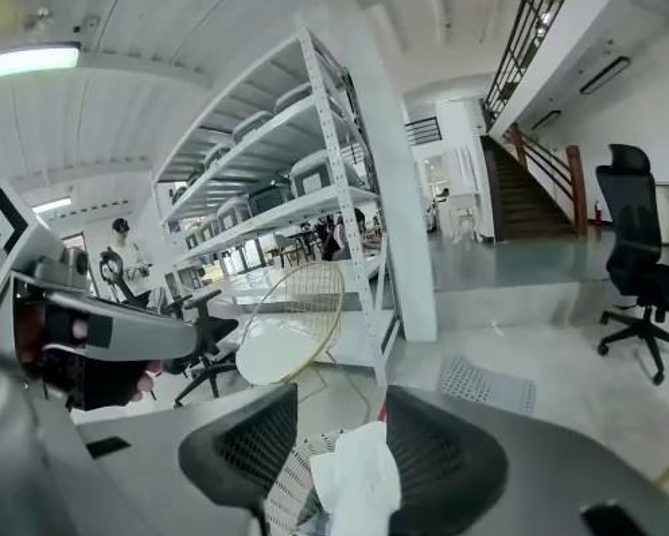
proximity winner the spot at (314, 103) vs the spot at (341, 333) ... spot at (314, 103)
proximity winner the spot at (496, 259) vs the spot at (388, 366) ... spot at (388, 366)
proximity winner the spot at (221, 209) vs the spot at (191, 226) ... spot at (221, 209)
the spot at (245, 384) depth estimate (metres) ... 1.32
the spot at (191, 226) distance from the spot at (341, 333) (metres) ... 1.69
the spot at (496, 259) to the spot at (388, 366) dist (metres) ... 1.60
